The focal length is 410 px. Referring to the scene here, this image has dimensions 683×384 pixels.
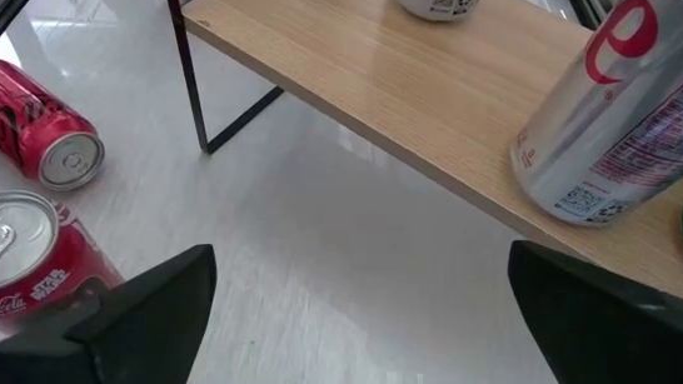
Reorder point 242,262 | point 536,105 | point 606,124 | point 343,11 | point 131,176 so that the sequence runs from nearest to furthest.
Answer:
point 606,124, point 536,105, point 343,11, point 242,262, point 131,176

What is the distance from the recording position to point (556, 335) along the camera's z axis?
0.303 ft

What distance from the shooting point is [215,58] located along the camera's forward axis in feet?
1.50

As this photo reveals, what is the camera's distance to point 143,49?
1.480 ft

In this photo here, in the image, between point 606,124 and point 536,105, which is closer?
point 606,124

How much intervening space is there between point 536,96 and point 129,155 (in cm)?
33.9

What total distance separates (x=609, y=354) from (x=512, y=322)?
0.912 ft

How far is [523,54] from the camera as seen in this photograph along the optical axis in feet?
0.94

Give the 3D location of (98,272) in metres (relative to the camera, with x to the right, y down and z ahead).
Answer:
(-0.137, 0.045, 0.222)

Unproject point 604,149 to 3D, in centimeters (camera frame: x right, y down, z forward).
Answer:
(10.6, -1.7, 16.7)

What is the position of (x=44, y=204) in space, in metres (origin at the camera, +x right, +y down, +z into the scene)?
(-0.153, 0.006, 0.202)

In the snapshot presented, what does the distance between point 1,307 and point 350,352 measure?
21.4cm

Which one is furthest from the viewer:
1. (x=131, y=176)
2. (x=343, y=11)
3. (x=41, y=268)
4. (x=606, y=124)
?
(x=131, y=176)

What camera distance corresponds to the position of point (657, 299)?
3.17 inches

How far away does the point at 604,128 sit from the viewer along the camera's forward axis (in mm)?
163

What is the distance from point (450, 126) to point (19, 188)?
1.165ft

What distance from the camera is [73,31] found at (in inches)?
17.77

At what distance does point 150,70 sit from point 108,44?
68 millimetres

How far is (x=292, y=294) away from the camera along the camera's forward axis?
1.046ft

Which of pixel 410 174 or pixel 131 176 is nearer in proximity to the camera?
pixel 131 176

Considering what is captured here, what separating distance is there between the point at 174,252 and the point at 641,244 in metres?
0.31

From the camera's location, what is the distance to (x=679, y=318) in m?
0.07

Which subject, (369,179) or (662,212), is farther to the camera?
(369,179)
